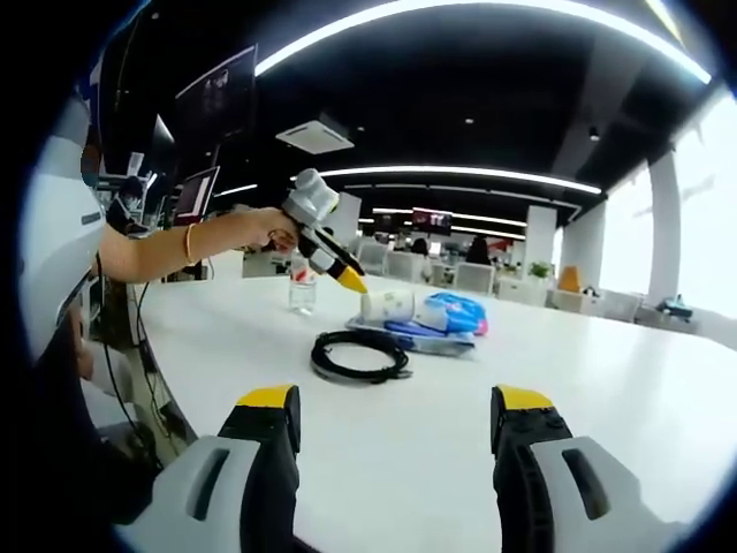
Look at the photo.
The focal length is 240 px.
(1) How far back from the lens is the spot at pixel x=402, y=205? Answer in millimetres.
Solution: 5480mm.
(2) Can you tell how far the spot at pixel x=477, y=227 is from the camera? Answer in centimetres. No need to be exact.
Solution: 521cm.
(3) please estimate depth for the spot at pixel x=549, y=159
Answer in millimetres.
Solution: 3254mm.
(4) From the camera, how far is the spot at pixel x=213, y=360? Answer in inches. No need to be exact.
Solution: 9in.
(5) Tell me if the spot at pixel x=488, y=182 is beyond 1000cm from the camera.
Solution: No.
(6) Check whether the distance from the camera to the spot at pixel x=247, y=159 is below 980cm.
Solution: Yes.
